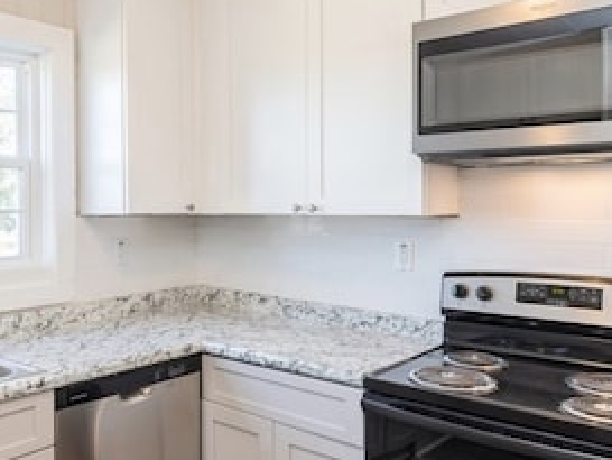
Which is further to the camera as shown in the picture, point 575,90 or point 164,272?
point 164,272

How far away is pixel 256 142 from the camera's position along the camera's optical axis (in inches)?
103

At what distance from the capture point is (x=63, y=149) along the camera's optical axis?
2593 mm

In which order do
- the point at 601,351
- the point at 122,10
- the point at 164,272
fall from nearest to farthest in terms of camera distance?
the point at 601,351 < the point at 122,10 < the point at 164,272

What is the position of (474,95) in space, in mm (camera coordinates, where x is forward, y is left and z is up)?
(2022, -498, 412)

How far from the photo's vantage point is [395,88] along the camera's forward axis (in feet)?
7.39

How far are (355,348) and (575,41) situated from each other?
1.19 metres

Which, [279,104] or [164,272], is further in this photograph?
[164,272]

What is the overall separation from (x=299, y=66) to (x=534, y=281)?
114 centimetres

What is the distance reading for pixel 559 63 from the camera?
189 cm

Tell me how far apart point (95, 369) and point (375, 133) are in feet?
4.07

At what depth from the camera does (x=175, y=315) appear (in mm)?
2997

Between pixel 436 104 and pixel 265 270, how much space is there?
1.22 m

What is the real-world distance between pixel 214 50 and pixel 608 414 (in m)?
1.98

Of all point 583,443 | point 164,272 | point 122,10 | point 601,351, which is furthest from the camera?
point 164,272

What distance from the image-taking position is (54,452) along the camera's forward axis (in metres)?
1.88

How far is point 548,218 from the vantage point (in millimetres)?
2281

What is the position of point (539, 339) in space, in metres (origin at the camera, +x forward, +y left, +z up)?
(2.20, -0.74, -0.35)

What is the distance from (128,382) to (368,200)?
3.41 ft

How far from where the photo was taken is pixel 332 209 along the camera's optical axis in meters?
2.41

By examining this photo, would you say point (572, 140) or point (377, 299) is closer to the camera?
point (572, 140)

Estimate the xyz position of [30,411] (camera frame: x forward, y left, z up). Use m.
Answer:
(1.81, 0.81, -0.53)

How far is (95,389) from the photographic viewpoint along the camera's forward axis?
1985 millimetres
